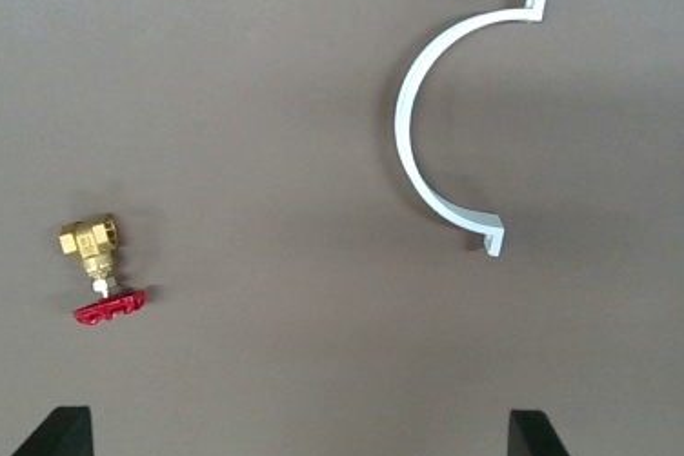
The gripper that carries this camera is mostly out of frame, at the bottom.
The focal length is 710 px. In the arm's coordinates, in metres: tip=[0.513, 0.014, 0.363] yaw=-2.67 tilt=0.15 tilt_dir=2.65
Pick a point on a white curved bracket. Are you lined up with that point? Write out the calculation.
White curved bracket: at (477, 220)
Spot straight below the gripper: (287, 163)
Offset right in the image ≈ 0.139 m
Offset up in the image ≈ -0.044 m
Image right, in the arm's axes = (cos(yaw), sin(yaw)) = (cos(-2.67), sin(-2.67)) = (-0.891, -0.454)
Image up, in the arm's axes = (-sin(yaw), cos(yaw)) = (0.454, -0.891)
Move = offset right × image right + offset up × image up = 0.139 × (-0.891, -0.454) + (-0.044) × (0.454, -0.891) = (-0.144, -0.024) m
Target = tip + move = (0.513, 0.014) + (-0.144, -0.024) = (0.369, -0.010) m
Distance to move = √((-0.144)² + (-0.024)²) = 0.146 m
Lined up (within 0.02 m)? 0.146 ≥ 0.02, so no
